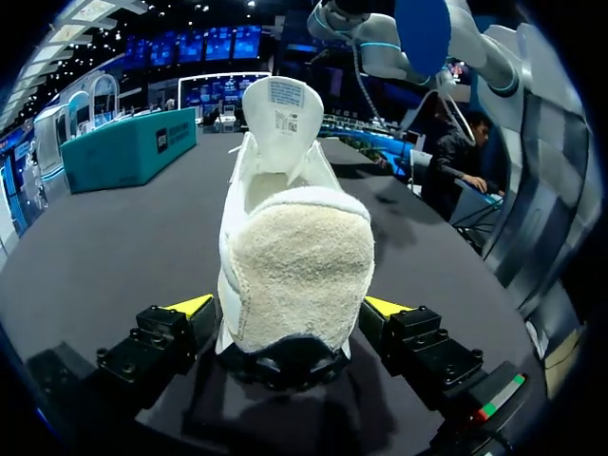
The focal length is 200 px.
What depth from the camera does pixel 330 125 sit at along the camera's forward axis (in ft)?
7.647

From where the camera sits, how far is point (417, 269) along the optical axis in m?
0.209

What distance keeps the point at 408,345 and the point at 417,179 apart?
1.930m

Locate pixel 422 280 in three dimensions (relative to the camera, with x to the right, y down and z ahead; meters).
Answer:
(0.142, 0.061, 0.193)

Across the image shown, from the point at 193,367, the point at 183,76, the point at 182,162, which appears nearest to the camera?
the point at 193,367

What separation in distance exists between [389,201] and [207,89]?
19.789 ft

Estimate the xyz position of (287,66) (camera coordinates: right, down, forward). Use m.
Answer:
(-0.129, -1.980, 1.897)

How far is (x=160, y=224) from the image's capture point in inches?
8.84

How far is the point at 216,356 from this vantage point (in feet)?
0.368

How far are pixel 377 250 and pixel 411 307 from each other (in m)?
0.086

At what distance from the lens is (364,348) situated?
0.130 meters

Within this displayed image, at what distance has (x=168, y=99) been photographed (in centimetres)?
397.8

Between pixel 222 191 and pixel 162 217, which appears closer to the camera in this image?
pixel 162 217

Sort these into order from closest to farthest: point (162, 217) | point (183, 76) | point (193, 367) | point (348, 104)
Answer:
point (193, 367) < point (162, 217) < point (348, 104) < point (183, 76)

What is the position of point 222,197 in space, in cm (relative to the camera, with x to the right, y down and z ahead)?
(-11.9, -4.8, 30.0)

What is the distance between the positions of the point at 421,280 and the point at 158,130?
55.0 centimetres

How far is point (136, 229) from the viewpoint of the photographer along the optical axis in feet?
0.683

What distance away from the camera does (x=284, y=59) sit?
6.011 feet

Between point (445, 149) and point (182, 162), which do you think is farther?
point (445, 149)

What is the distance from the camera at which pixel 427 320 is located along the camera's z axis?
63 millimetres

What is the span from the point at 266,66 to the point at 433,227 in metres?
6.099

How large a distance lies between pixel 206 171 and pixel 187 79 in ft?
19.798

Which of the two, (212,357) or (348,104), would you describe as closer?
(212,357)
